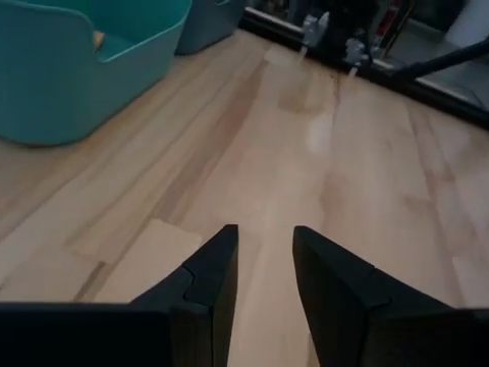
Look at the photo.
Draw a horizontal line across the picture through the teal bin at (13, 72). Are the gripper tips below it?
Yes.
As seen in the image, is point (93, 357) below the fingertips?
Yes.
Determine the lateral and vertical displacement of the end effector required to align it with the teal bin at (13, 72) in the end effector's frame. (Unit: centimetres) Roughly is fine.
Move 16 centimetres to the left and 5 centimetres up.
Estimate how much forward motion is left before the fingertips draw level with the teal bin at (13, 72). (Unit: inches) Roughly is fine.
5 inches forward.
